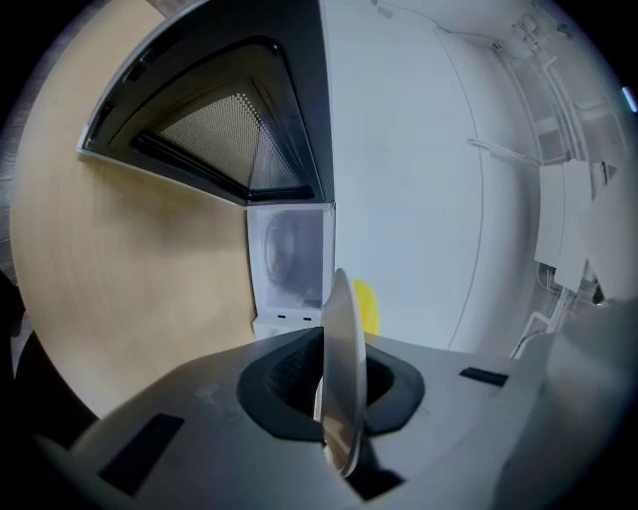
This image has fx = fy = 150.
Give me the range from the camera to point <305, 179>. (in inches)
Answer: Around 8.6 in.
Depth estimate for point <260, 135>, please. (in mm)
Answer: Approximately 114 mm.
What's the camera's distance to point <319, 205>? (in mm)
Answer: It's about 317 mm away.
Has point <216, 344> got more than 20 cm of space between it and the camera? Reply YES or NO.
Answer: YES.
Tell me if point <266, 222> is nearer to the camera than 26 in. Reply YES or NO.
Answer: YES.
